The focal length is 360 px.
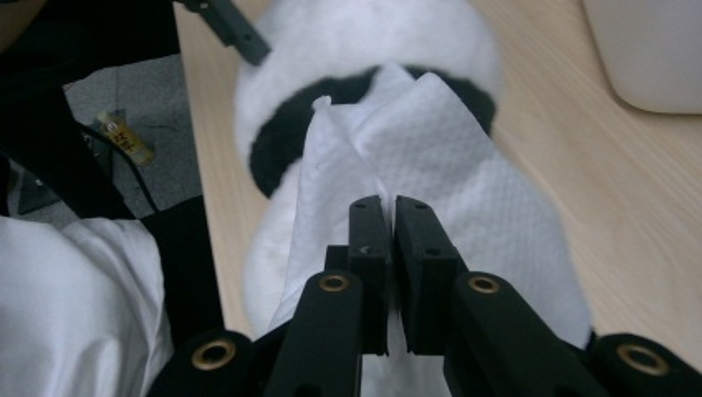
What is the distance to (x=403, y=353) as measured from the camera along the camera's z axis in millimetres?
82

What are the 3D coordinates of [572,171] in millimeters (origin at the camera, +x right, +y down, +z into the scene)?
(150, -18, 243)

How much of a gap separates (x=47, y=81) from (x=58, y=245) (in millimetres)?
152

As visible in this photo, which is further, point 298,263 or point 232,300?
point 232,300

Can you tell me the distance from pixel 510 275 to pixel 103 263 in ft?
1.18

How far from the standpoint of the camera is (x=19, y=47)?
1.074 ft

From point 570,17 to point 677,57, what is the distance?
0.436 feet

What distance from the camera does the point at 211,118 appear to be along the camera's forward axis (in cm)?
31.6

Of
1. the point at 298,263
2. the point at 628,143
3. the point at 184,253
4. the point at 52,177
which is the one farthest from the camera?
the point at 52,177

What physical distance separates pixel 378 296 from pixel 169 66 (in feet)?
5.46

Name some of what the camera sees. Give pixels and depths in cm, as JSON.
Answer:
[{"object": "wipe", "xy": [431, 141], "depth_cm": 12.7}, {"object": "plush", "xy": [365, 50], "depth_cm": 16.8}]

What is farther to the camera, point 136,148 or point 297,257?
point 136,148

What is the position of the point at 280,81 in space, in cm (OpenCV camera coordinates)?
(-3.4, -5.7, 17.6)

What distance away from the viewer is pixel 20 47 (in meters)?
0.33

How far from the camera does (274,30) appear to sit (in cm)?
18.2

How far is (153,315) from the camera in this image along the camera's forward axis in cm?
32.4

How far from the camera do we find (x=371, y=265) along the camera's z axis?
73 millimetres

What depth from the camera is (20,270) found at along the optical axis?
0.30 meters
